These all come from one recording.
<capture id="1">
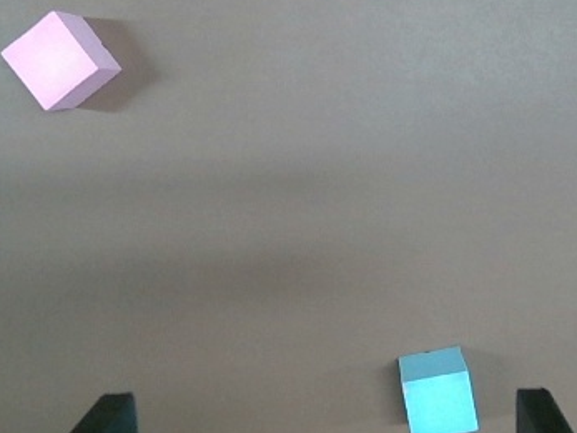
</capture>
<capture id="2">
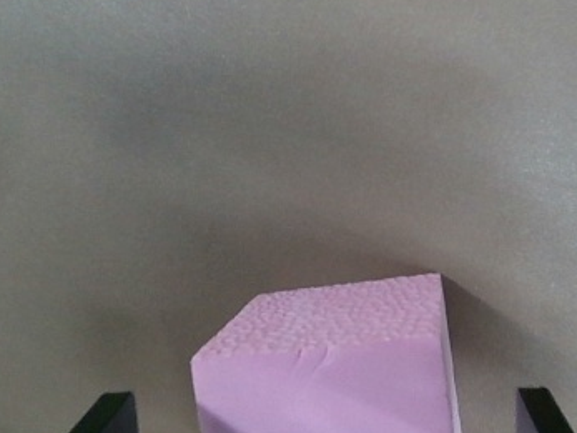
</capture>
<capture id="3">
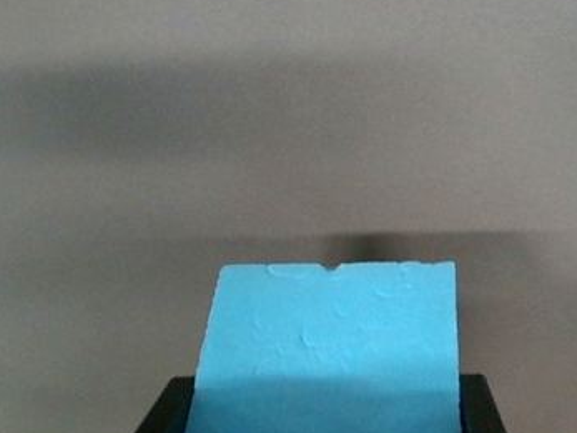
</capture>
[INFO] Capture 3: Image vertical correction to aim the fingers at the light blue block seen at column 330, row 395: Up.
